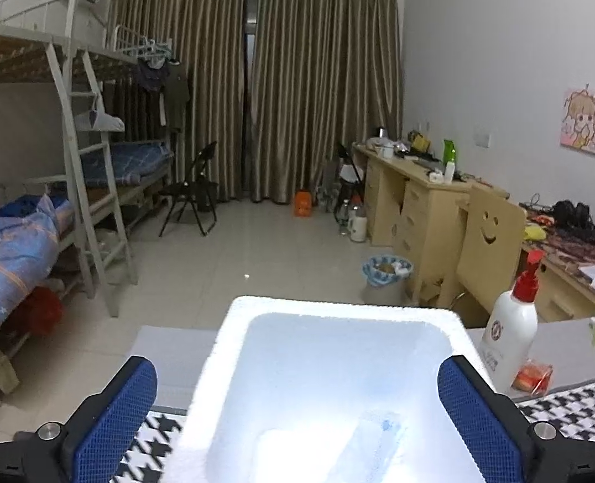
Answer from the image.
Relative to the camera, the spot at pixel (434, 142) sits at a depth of 2.8 m.
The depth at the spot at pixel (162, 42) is 3.1 m.
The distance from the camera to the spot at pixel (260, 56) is 3.2 m.
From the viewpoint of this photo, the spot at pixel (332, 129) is 3.6 m away.
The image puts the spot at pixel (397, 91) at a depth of 3.4 m.
